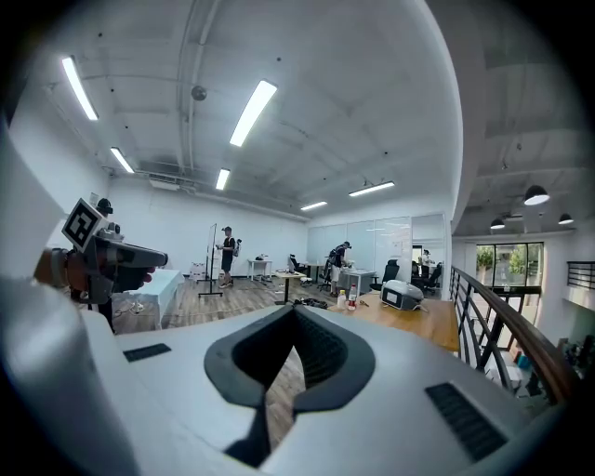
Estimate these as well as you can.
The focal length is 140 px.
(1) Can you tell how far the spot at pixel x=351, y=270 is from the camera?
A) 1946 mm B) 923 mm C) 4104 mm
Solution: C
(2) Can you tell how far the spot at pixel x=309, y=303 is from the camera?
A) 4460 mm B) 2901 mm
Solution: B
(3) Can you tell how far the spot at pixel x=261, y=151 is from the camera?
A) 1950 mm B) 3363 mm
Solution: B
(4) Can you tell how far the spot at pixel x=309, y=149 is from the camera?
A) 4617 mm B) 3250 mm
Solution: B
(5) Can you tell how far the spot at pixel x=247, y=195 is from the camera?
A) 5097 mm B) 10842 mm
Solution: A
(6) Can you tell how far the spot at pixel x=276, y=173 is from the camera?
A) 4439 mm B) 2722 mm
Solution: A
